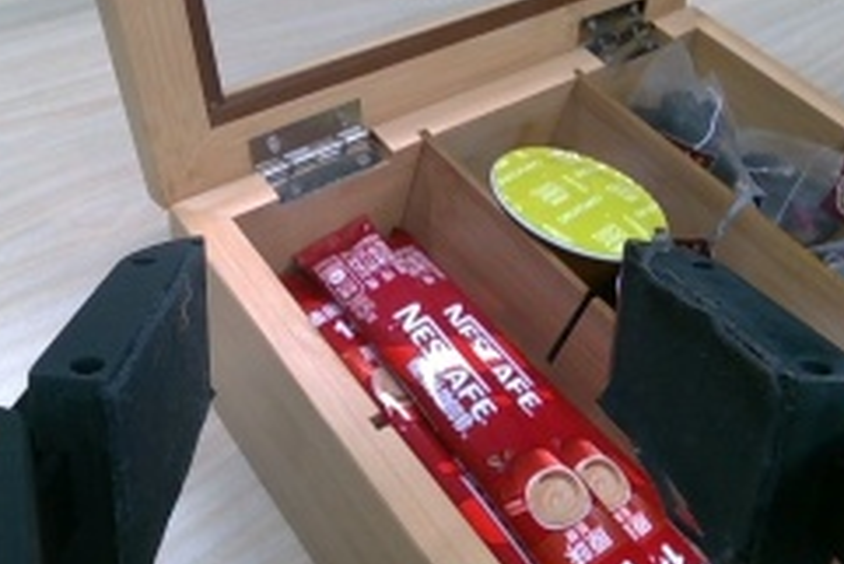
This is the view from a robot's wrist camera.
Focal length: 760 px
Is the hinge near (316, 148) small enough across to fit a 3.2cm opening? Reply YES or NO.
YES.
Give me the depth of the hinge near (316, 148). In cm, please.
22cm.
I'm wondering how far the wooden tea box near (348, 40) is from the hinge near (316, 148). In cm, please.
3cm.
